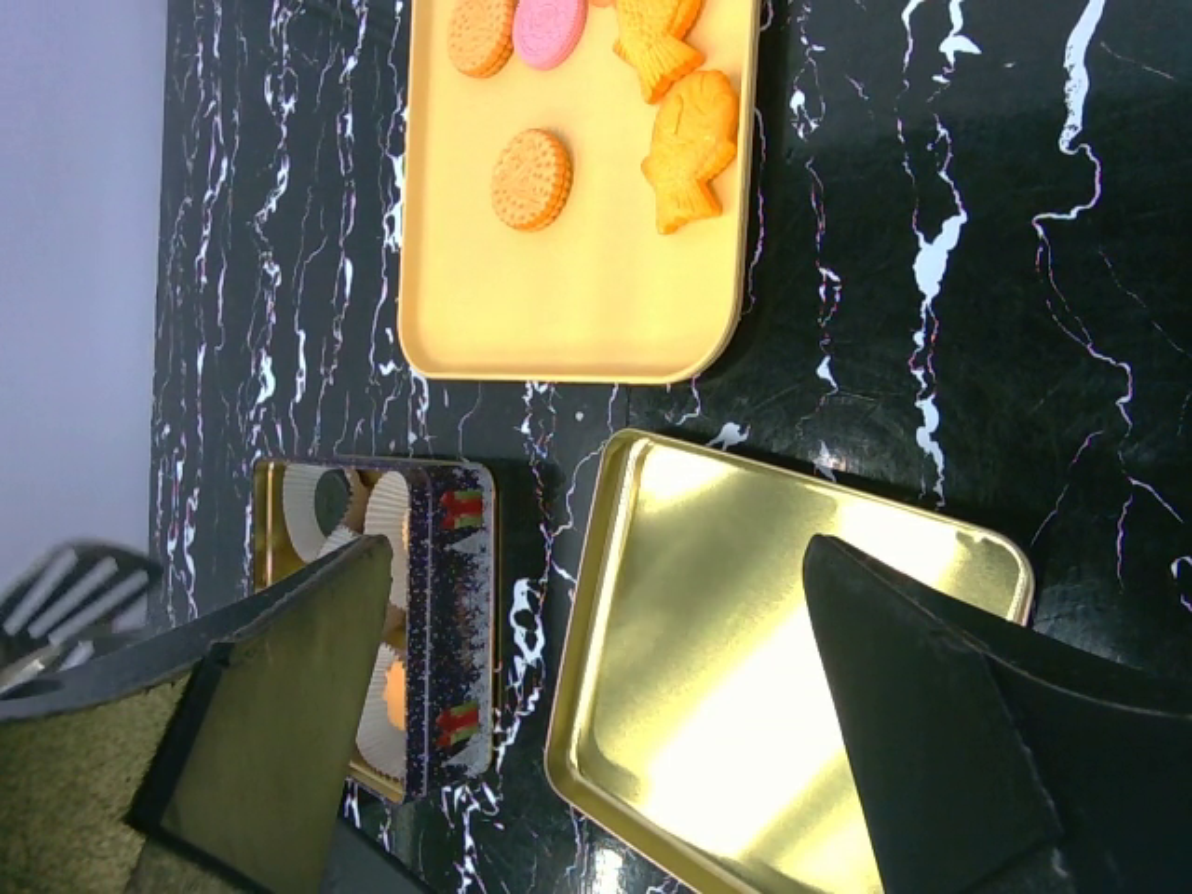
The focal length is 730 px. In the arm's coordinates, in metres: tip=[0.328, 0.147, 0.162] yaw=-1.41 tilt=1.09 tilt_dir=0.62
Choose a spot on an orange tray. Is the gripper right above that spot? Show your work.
Orange tray: at (585, 298)
Where the gripper would land: (864, 522)
Offset right in the picture ≈ -0.128 m
Offset up in the picture ≈ 0.103 m
Picture right, in the arm's axes = (cos(yaw), sin(yaw)) = (cos(-1.41), sin(-1.41)) = (0.160, -0.987)
Picture up, in the arm's axes = (-sin(yaw), cos(yaw)) = (0.987, 0.160)
Move = offset right * picture right + offset up * picture up = -0.128 * (0.160, -0.987) + 0.103 * (0.987, 0.160) = (0.081, 0.143) m
Target = tip + move = (0.328, 0.147) + (0.081, 0.143) = (0.409, 0.290) m
Length of the move = sqrt(0.081^2 + 0.143^2) = 0.164 m
Lined up (within 0.02 m)? 0.164 >= 0.02, so no
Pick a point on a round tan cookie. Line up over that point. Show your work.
Round tan cookie: at (490, 41)
Where the gripper would land: (864, 522)
Offset right in the picture ≈ -0.178 m
Offset up in the picture ≈ 0.242 m
Picture right, in the arm's axes = (cos(yaw), sin(yaw)) = (cos(-1.41), sin(-1.41)) = (0.160, -0.987)
Picture up, in the arm's axes = (-sin(yaw), cos(yaw)) = (0.987, 0.160)
Move = offset right * picture right + offset up * picture up = -0.178 * (0.160, -0.987) + 0.242 * (0.987, 0.160) = (0.210, 0.214) m
Target = tip + move = (0.328, 0.147) + (0.210, 0.214) = (0.538, 0.361) m
Length of the move = sqrt(0.210^2 + 0.214^2) = 0.300 m
Lined up to begin with (within 0.02 m)? 0.300 >= 0.02, so no
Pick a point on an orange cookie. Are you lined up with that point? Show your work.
Orange cookie: at (531, 176)
Where the gripper would land: (864, 522)
Offset right in the picture ≈ -0.151 m
Offset up in the picture ≈ 0.164 m
Picture right, in the arm's axes = (cos(yaw), sin(yaw)) = (cos(-1.41), sin(-1.41)) = (0.160, -0.987)
Picture up, in the arm's axes = (-sin(yaw), cos(yaw)) = (0.987, 0.160)
Move = offset right * picture right + offset up * picture up = -0.151 * (0.160, -0.987) + 0.164 * (0.987, 0.160) = (0.138, 0.175) m
Target = tip + move = (0.328, 0.147) + (0.138, 0.175) = (0.466, 0.322) m
Length of the move = sqrt(0.138^2 + 0.175^2) = 0.223 m
Lined up (within 0.02 m)? 0.223 >= 0.02, so no
